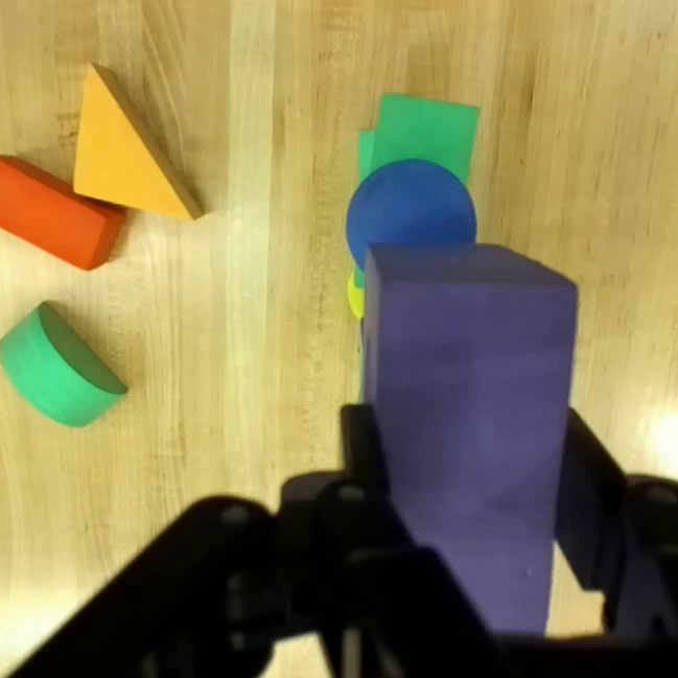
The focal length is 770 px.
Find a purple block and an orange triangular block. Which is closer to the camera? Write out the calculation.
Purple block: pixel (472, 309), depth ~ 15.1 cm
Orange triangular block: pixel (123, 168), depth ~ 44.2 cm
Depths: 15.1 < 44.2
Answer: purple block
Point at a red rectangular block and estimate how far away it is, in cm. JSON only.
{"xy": [26, 200], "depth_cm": 44.5}
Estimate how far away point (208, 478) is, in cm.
53.3
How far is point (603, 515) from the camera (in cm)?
14.0
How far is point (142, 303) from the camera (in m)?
0.501
